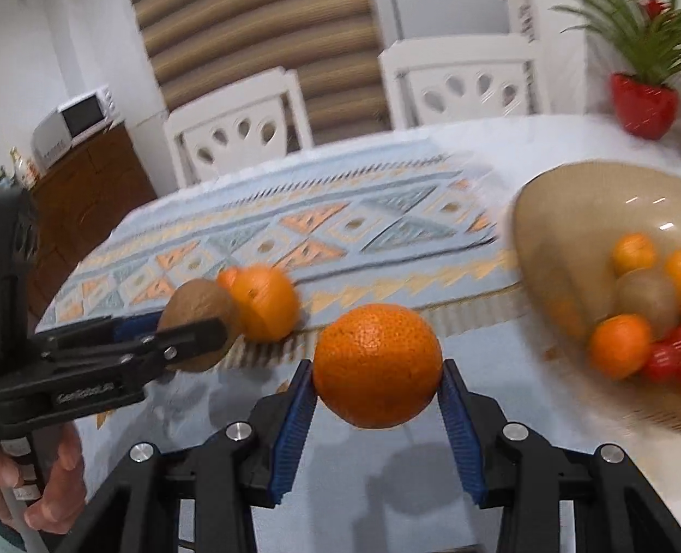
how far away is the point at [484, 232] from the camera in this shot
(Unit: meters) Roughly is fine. 0.28 m
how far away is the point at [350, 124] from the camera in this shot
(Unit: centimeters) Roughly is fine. 172 cm
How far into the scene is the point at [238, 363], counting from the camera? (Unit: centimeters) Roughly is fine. 25 cm
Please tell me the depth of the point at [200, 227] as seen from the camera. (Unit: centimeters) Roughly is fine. 44 cm
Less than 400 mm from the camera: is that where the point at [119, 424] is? Yes
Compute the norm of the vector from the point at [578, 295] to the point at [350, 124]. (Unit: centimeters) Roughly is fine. 174 cm
